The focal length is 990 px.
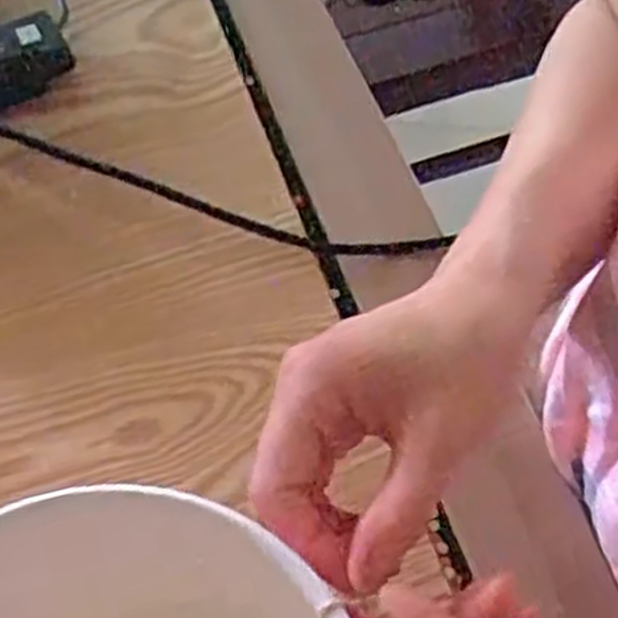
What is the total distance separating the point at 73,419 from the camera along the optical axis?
45.3 centimetres

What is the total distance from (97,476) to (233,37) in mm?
250

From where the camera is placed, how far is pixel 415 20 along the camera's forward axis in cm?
98.4

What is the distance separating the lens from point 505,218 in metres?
0.361

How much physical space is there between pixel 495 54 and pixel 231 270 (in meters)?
0.600

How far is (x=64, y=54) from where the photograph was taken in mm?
525

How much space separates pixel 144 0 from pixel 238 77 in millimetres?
75

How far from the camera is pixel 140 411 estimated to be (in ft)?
1.478

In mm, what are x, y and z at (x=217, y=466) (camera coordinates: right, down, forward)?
(-40, 70, 436)

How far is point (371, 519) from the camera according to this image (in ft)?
0.993

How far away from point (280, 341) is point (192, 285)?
5.2 cm

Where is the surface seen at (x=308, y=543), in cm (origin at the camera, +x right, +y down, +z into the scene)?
(0.0, 7.3, 30.4)

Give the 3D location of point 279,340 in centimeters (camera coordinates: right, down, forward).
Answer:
(-1.4, 1.5, 46.3)

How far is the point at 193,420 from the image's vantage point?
445 millimetres

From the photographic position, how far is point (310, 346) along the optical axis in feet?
1.032

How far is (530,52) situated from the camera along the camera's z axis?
995 millimetres
